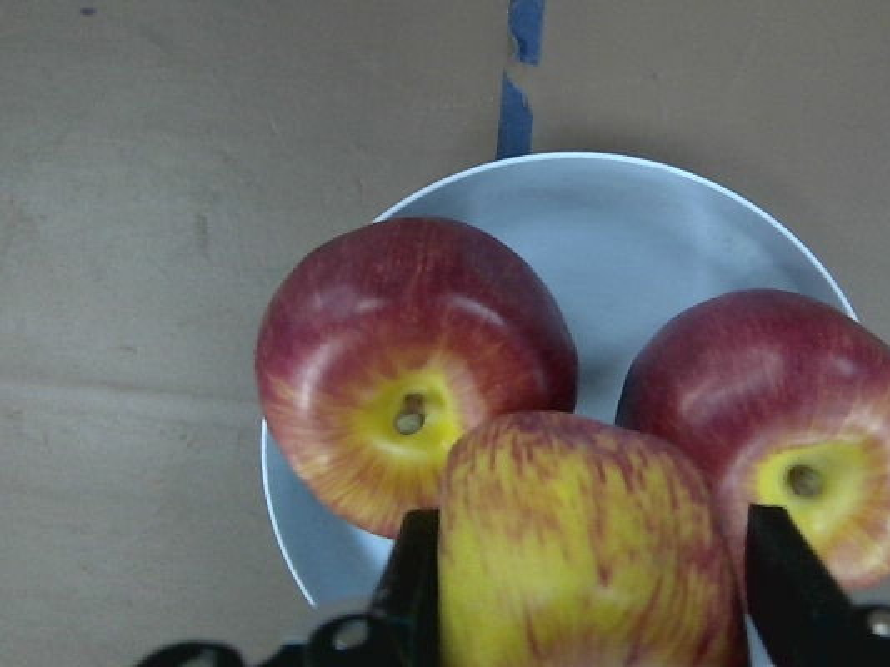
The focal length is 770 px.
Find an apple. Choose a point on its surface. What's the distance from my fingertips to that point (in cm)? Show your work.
Where the fingertips would meet: at (594, 548), depth ~ 16.0 cm
Apple: at (409, 332), depth ~ 16.7 cm
Ahead = object depth - fingertip depth = 16.7 - 16.0 = 0.7 cm
Right of the fingertips ~ -3.9 cm
Down from the fingertips ~ -4.4 cm
Distance = sqrt(ahead**2 + right**2 + down**2) = sqrt(0.7**2 + (-3.9)**2 + (-4.4)**2) = 5.9 cm
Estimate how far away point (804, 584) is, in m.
0.122
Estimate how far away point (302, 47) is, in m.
0.225
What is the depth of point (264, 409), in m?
0.178
